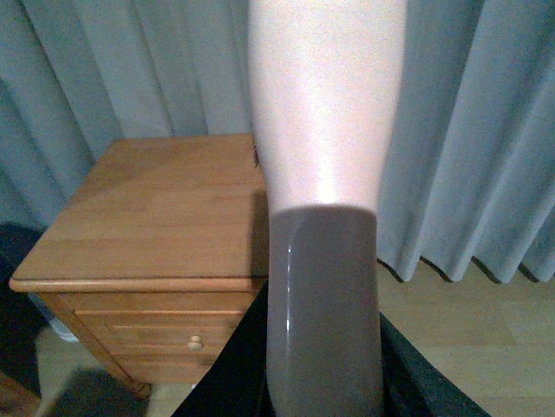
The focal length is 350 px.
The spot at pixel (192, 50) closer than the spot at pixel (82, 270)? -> nope
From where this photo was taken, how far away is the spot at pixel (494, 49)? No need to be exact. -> 0.60 m
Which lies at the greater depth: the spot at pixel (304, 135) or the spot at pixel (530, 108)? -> the spot at pixel (530, 108)
